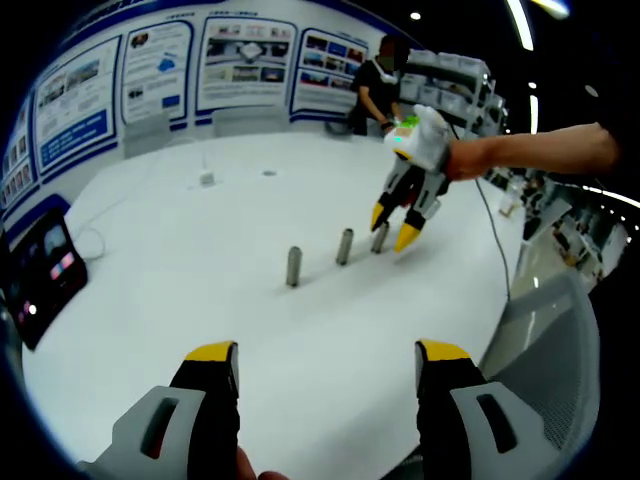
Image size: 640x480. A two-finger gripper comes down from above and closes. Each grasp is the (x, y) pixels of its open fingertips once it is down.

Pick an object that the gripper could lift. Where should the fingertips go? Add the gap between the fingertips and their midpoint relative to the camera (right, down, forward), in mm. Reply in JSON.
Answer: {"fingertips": [[282, 279], [304, 260]], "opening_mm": 41, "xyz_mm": [-34, 29, 244]}

